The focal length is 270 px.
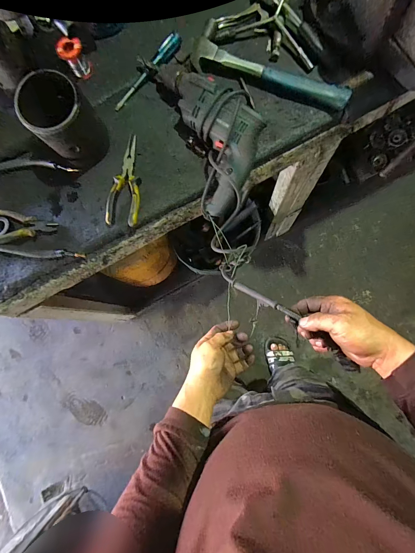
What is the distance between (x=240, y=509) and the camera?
227mm

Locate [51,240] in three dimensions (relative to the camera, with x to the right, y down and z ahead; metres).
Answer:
(-0.312, -0.071, 0.544)

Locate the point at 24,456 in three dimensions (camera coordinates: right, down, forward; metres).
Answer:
(-0.793, 0.778, 1.179)

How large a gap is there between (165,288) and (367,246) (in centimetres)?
91.2

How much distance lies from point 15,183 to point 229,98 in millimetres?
463

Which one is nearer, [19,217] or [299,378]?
[19,217]

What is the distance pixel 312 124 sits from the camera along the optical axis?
1.745 feet

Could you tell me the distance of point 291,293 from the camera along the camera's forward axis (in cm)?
123.9

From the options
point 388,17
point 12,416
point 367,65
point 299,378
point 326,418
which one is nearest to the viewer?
point 326,418

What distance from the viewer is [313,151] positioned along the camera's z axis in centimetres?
61.1

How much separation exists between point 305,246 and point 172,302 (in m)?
0.66

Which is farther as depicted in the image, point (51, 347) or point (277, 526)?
point (51, 347)

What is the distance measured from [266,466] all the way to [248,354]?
0.23 meters

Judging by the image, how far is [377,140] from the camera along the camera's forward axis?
1.01 metres

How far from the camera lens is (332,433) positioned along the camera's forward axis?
0.28m

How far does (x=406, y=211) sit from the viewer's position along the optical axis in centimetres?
116.2

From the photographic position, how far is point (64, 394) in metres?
1.21

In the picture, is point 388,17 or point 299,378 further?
point 299,378

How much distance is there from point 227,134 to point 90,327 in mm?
1067

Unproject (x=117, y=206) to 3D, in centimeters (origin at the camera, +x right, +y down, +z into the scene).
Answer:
(-18.1, -14.0, 54.6)

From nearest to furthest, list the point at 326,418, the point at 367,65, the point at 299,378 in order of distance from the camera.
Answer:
the point at 326,418, the point at 367,65, the point at 299,378

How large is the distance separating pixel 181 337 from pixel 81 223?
824 mm

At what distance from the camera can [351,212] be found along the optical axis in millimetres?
1197
